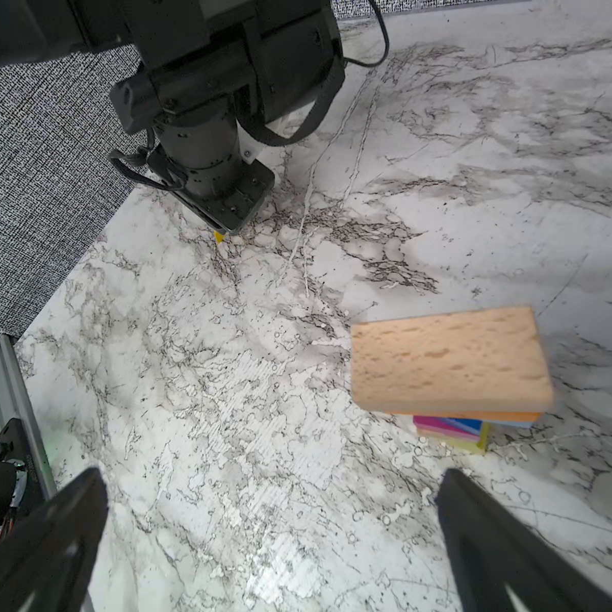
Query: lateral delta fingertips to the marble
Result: right by 22.4 cm
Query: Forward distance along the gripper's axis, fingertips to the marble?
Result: about 22.9 cm
